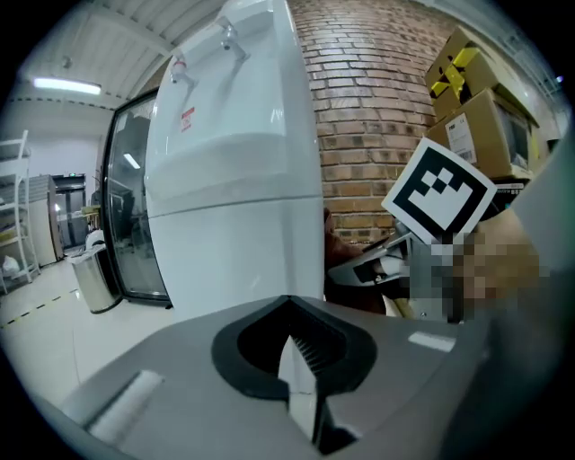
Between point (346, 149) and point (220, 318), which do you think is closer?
point (220, 318)

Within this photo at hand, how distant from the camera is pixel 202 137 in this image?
0.157m

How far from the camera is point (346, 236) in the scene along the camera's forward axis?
1.651 ft

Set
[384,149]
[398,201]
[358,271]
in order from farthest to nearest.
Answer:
[384,149]
[358,271]
[398,201]

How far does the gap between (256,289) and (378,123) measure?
26.04 inches

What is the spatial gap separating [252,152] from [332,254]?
0.150 meters

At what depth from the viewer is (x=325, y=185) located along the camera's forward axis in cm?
49.0

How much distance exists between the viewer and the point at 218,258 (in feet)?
0.481

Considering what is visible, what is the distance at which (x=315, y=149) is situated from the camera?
102 mm

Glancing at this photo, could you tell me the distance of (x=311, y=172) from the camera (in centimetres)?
10.6

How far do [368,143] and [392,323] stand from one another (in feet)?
1.898

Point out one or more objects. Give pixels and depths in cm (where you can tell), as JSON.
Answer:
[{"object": "dispenser", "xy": [233, 197], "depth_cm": 12.5}, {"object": "cloth", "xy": [334, 244]}]

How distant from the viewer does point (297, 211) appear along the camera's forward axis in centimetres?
11.4

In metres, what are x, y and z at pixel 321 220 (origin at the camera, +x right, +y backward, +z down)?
(0.030, -0.114, -0.008)

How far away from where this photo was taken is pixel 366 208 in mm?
463

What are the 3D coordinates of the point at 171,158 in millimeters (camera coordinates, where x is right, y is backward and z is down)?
(-196, -175, -122)
